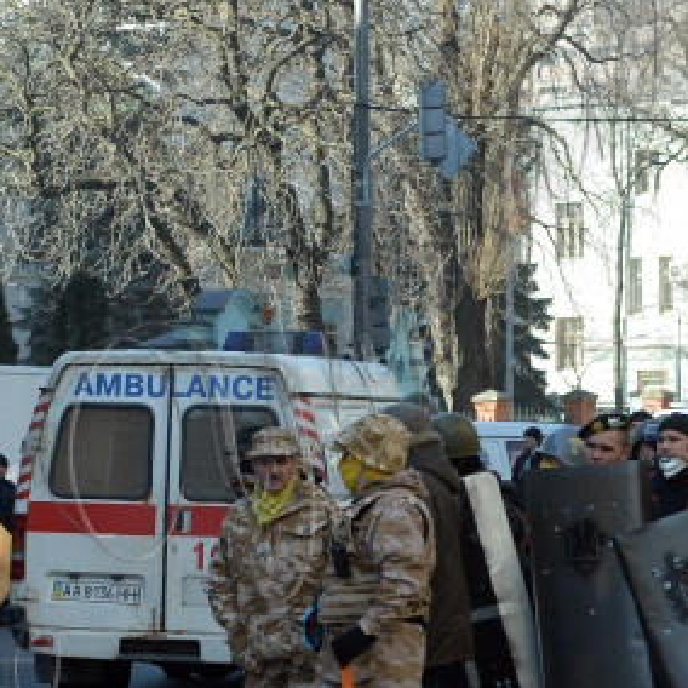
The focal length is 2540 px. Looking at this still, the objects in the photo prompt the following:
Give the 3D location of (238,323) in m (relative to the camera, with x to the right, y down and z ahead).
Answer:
(-1.17, -0.23, 28.42)

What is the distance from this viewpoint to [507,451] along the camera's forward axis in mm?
27185

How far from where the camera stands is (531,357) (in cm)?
7433

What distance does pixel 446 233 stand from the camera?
38.5 m

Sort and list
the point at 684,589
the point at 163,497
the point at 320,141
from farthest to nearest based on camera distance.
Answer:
the point at 320,141
the point at 163,497
the point at 684,589

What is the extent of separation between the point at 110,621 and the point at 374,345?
17242 millimetres

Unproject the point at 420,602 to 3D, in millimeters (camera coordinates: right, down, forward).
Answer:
(299, 1005, 9919)

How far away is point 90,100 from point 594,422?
2550 centimetres

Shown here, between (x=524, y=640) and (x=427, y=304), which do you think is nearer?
(x=524, y=640)

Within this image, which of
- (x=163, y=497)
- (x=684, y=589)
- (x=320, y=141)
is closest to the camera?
(x=684, y=589)

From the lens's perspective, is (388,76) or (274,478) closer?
(274,478)

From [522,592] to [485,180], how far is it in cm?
2653

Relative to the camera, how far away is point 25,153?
37.3 m

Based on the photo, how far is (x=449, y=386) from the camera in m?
39.2

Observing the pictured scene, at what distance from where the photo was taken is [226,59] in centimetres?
3647

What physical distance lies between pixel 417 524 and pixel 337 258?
2841cm

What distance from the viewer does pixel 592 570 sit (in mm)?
10962

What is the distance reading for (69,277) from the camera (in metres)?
42.4

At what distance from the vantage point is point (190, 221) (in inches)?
1473

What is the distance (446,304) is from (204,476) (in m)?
22.9

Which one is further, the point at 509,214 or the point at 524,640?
the point at 509,214

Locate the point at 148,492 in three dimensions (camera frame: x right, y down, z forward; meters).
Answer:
(-1.21, 0.93, 15.82)

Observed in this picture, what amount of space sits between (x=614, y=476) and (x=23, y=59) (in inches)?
1075
